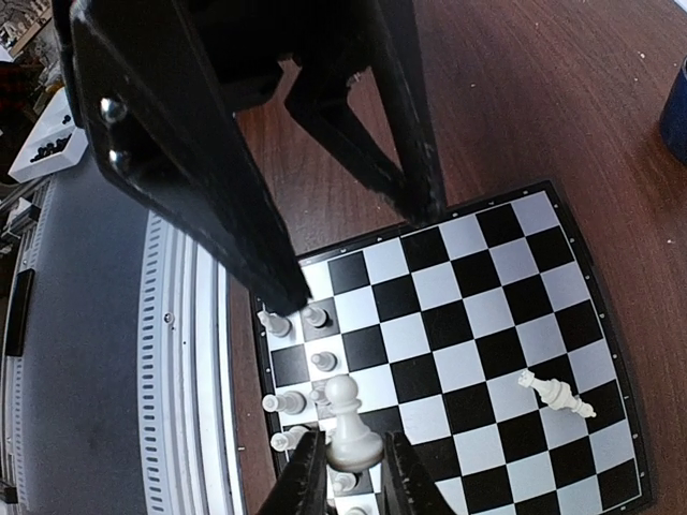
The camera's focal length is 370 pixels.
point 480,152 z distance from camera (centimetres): 31.6
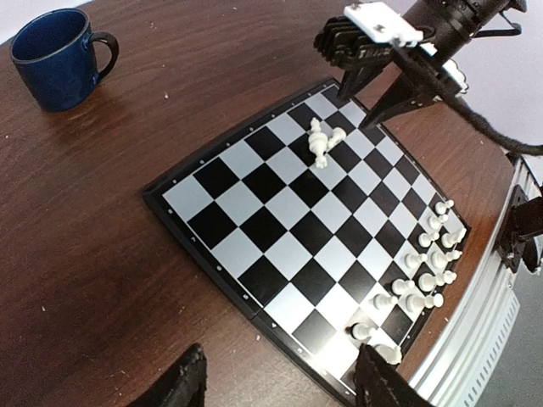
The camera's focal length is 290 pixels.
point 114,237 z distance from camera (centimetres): 22.3
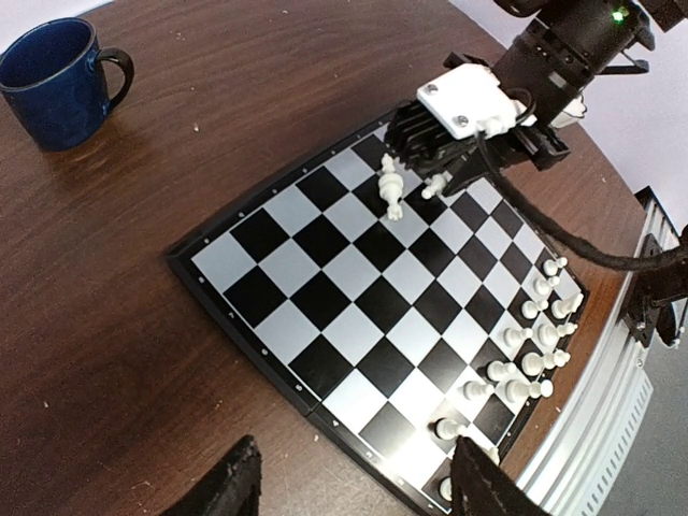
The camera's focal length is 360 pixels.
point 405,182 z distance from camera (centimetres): 30.2
